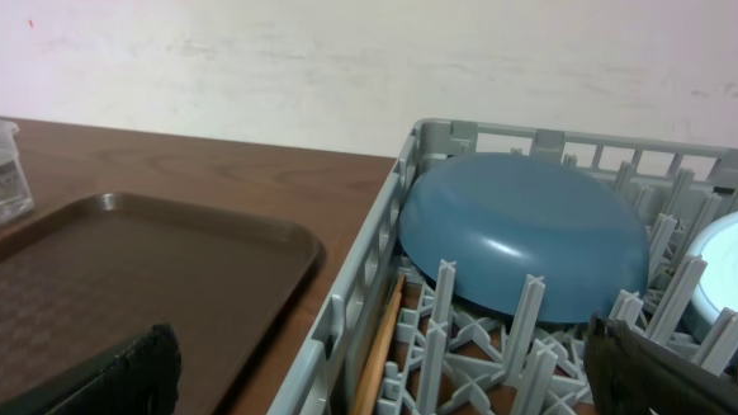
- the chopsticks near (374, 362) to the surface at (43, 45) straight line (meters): 0.749
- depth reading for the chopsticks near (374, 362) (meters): 0.277
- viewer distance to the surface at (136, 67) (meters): 0.644
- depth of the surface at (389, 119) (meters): 0.592
